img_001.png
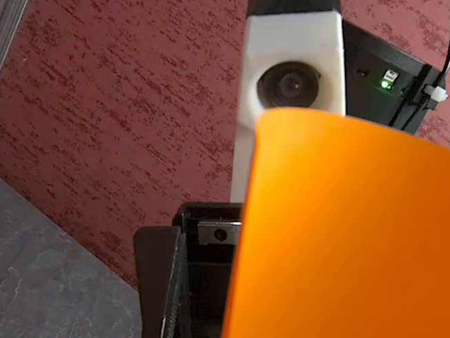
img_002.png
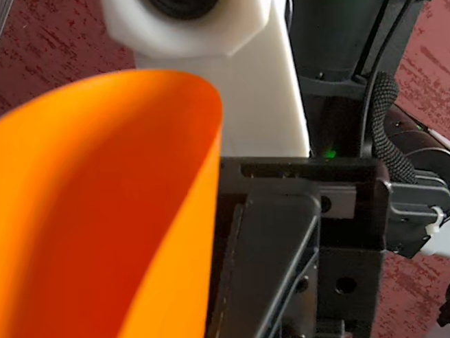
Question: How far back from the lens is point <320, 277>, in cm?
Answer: 15.3 cm

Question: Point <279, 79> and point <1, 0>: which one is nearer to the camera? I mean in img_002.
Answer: Point <279, 79>

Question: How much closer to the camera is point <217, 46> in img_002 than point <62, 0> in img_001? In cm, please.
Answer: 70.9 cm

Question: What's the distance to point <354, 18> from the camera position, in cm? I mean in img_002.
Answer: 19.6 cm

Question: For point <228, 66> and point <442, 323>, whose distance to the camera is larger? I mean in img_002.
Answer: Point <442, 323>

